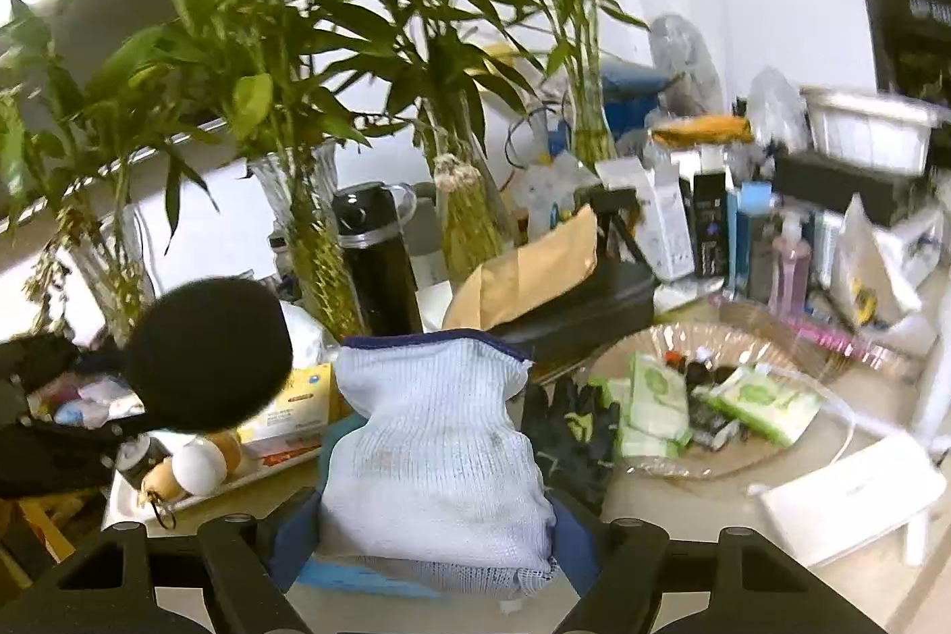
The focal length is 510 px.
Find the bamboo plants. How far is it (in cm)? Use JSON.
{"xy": [283, 48], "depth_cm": 44.1}
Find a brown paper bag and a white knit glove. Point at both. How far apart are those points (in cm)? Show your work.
Brown paper bag: at (536, 279), depth ~ 50.8 cm
White knit glove: at (438, 455), depth ~ 12.4 cm
Offset in the image plane ~ 15.8 cm
Depth offset = 50.8 - 12.4 = 38.4 cm
Total distance = sqrt(offset in the image plane**2 + depth offset**2) = sqrt(15.8**2 + 38.4**2) = 41.5 cm
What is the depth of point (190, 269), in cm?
104.1
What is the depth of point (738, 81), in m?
1.030
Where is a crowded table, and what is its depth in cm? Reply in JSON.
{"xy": [677, 502], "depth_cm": 36.1}
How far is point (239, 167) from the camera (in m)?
0.994
